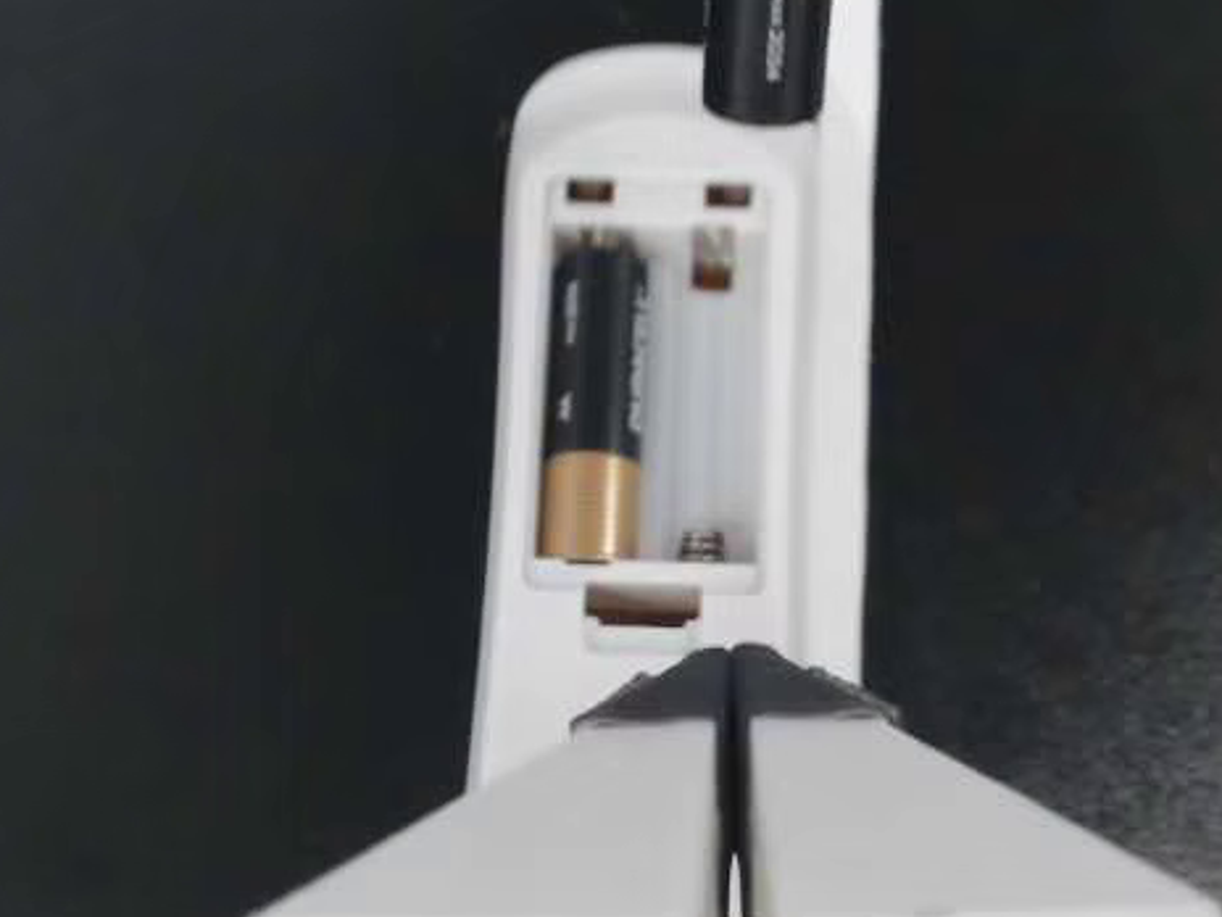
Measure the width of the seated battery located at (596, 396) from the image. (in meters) Probably around 0.014 meters.
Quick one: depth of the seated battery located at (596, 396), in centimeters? 23.2 centimeters.
